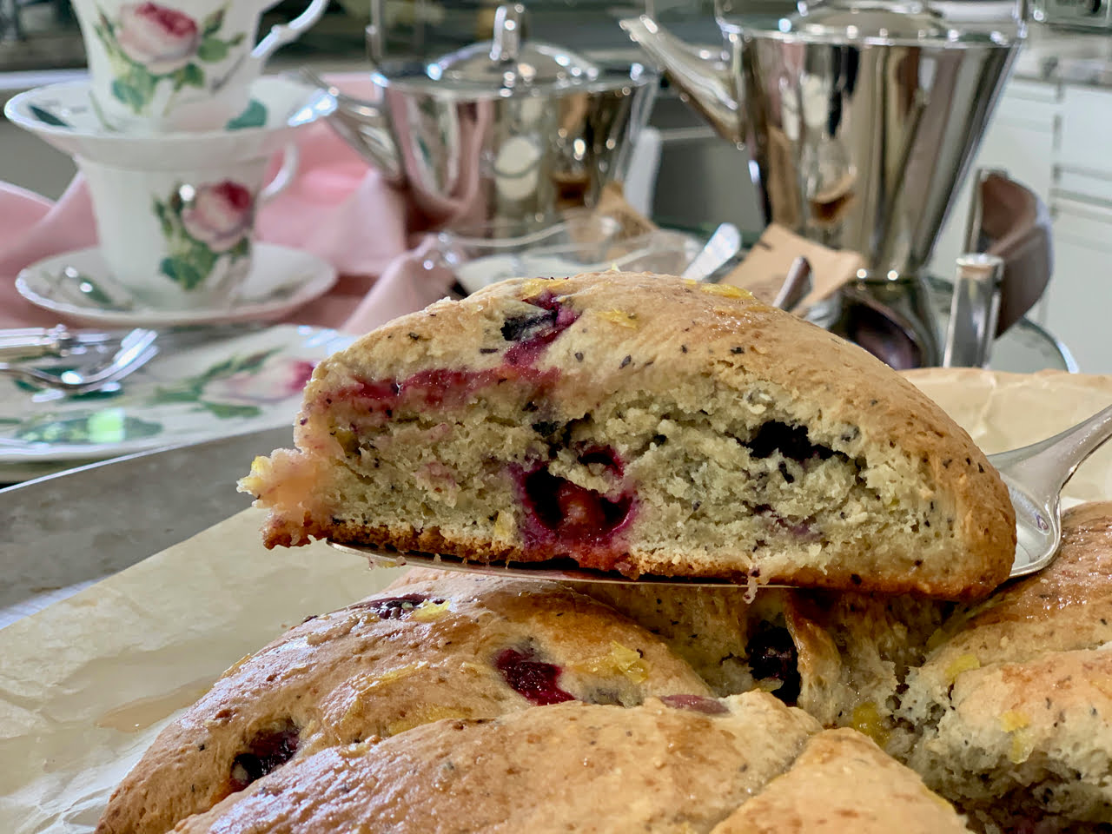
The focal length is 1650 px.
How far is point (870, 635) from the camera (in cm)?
47.9
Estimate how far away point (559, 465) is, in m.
0.490
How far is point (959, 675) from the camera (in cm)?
46.3
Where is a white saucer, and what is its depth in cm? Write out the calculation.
Location: (256, 298)
Opposite edges: (20, 294), (334, 282)
Span in pixels = √((334 − 20)² + (294 − 282)²) = 314 px
Real span ≈ 14.3 cm
Depth = focal length × real span / span in pixels = 1650 × 14.3 / 314 = 75.1 cm
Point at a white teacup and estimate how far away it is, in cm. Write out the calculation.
Location: (182, 227)
Opposite edges: (102, 245), (290, 181)
Span in pixels = √((290 − 102)² + (245 − 181)²) = 199 px
Real span ≈ 8.8 cm
Depth = focal length × real span / span in pixels = 1650 × 8.8 / 199 = 73.0 cm
